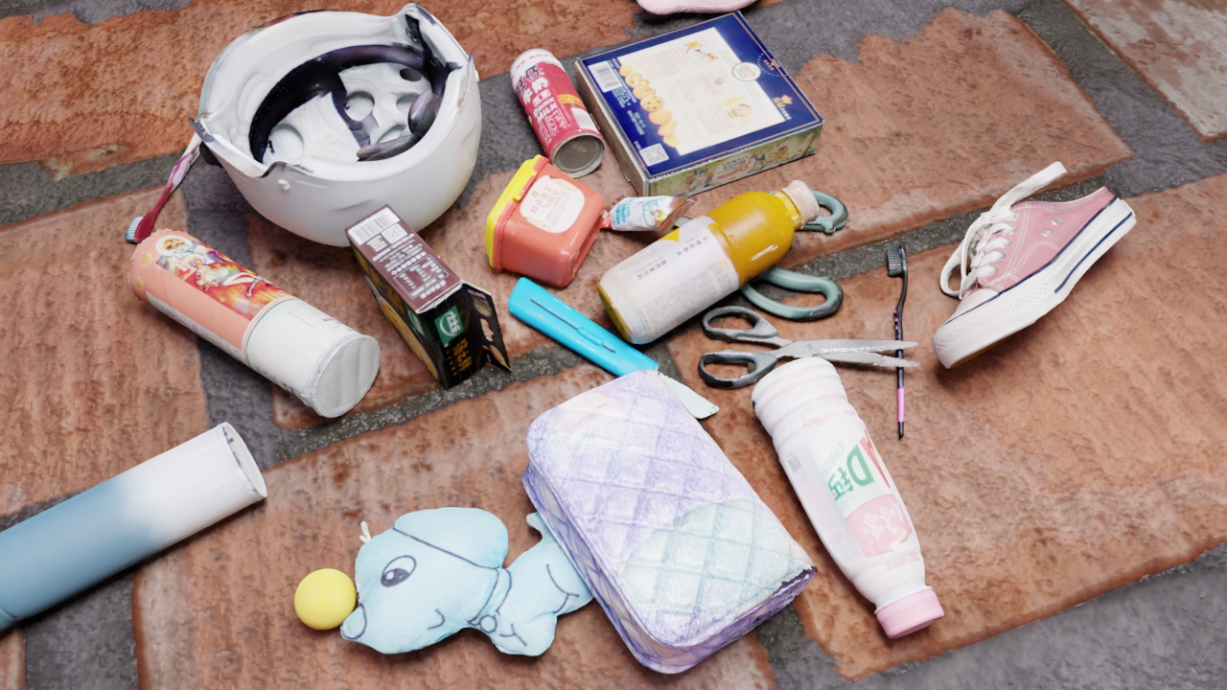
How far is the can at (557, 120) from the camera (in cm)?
84.4
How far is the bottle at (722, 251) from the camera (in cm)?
71.6
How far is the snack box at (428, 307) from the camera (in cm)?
68.8
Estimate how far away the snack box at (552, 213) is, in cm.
75.3
